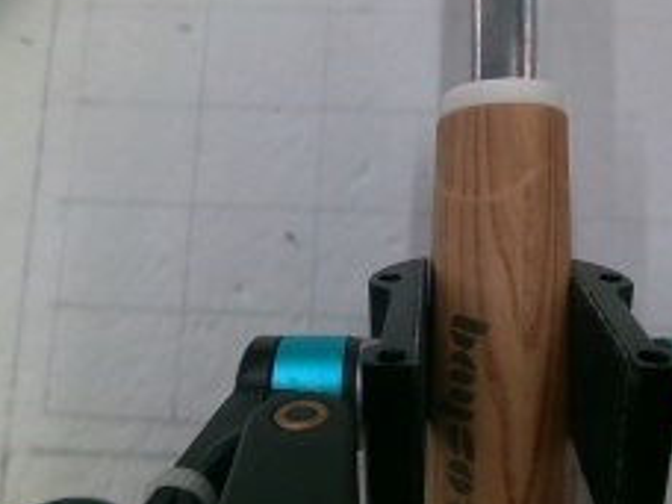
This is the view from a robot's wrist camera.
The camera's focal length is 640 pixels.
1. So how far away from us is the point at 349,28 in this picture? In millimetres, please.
~128 millimetres
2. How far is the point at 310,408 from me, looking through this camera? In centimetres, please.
~6.8 centimetres
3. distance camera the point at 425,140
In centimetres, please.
~12.2 centimetres
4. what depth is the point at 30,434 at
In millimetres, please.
~124 millimetres
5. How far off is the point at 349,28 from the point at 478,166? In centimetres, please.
~5.8 centimetres
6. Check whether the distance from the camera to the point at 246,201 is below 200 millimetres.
yes
